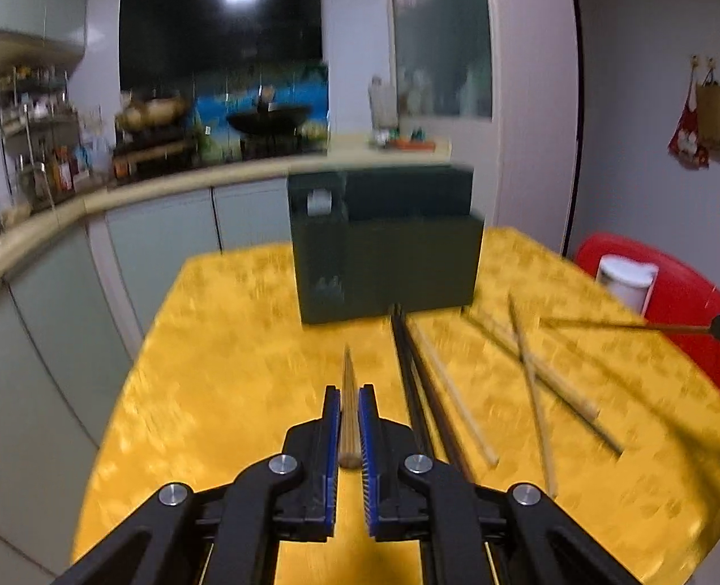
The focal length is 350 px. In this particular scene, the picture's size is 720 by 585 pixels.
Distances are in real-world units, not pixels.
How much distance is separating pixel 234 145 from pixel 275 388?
1.388 meters

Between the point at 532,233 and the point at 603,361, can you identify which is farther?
the point at 532,233

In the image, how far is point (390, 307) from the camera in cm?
39.6

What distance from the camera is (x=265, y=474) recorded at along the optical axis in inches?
2.63

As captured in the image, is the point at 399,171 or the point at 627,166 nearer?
the point at 399,171

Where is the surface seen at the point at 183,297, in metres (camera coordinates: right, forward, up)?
(-0.254, 0.460, -0.004)

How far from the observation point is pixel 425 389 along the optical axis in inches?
11.58

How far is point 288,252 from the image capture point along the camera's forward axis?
591 mm

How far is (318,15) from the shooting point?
1087mm

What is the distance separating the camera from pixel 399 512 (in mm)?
60

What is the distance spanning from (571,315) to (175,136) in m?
1.162

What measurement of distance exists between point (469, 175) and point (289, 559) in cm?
40.7

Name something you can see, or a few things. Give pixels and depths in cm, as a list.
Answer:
- tablecloth (210,389): 29.7 cm

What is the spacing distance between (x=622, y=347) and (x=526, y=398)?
182 mm

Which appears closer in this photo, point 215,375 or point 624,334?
point 215,375

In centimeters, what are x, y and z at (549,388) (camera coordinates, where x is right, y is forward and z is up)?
(18.1, 28.8, -8.8)

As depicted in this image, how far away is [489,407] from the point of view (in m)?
0.275

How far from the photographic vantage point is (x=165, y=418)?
260 millimetres
